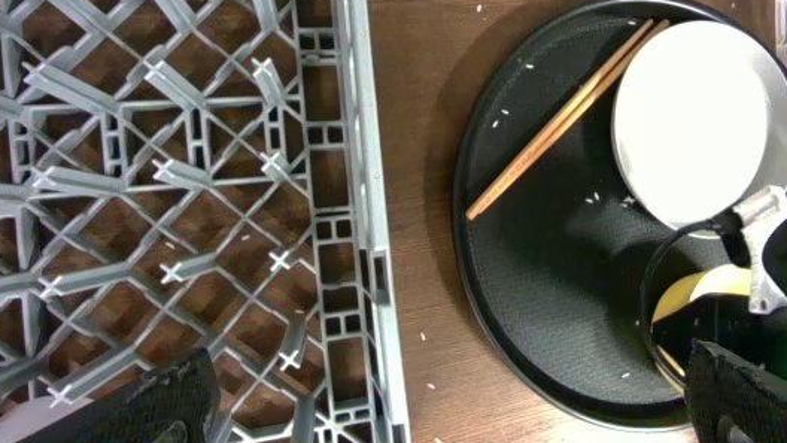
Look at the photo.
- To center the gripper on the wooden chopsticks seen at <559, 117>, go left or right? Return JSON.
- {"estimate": "right"}
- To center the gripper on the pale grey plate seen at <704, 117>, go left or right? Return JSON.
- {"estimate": "right"}
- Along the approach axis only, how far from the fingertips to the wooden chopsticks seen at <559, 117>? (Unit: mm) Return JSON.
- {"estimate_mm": 317}
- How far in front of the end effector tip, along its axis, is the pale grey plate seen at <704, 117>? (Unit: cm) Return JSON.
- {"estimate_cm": 35.5}
